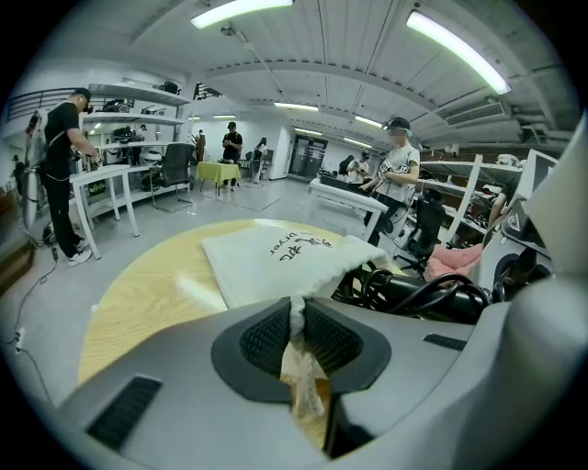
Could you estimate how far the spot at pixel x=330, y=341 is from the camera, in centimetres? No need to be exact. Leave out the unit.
7

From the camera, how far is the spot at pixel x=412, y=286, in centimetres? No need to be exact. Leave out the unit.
11

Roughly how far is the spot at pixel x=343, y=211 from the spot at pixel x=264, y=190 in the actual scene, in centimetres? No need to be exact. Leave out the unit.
309

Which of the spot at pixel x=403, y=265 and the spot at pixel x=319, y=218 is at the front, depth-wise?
spot at pixel x=319, y=218

